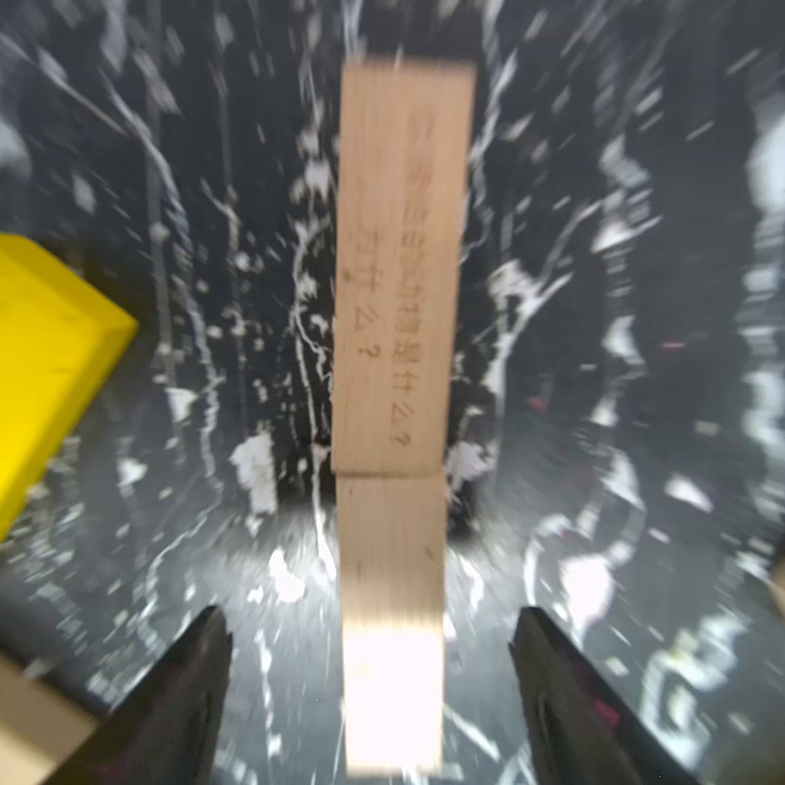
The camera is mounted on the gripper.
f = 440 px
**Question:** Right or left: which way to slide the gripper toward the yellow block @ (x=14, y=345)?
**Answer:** Left.

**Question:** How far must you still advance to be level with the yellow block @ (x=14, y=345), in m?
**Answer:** 0.020m.

